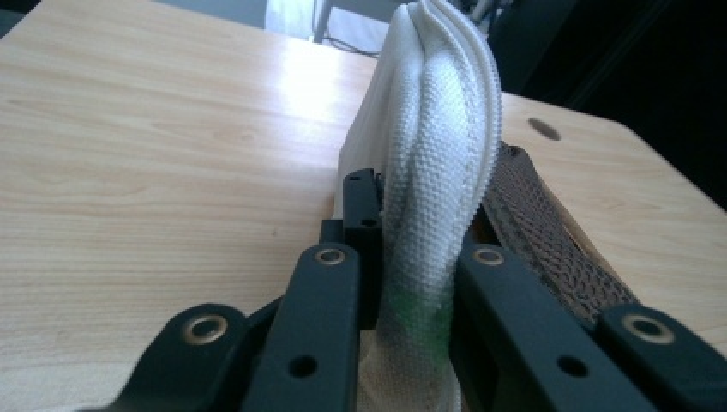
The spot at (487, 136) is at a depth of 8.5 centimetres.
The spot at (619, 143) is at a depth of 56.5 centimetres.
The spot at (707, 79) is at a depth of 100.6 centimetres.
The spot at (180, 284) is at a depth of 18.0 centimetres.
The spot at (532, 59) is at a depth of 149.3 centimetres.
The spot at (258, 294) is at a depth of 19.1 centimetres.
The spot at (515, 278) is at a depth of 6.9 centimetres.
